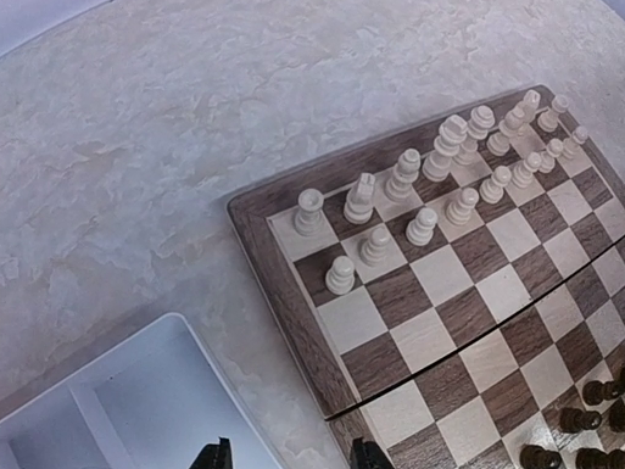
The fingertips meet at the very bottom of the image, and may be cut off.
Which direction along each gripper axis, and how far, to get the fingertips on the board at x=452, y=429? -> 91 mm to the right, 94 mm down, 81 mm forward
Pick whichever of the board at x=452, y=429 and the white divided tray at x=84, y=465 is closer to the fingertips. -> board
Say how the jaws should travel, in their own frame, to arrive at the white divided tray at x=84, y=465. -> 127 mm to the left, 135 mm down, 81 mm forward
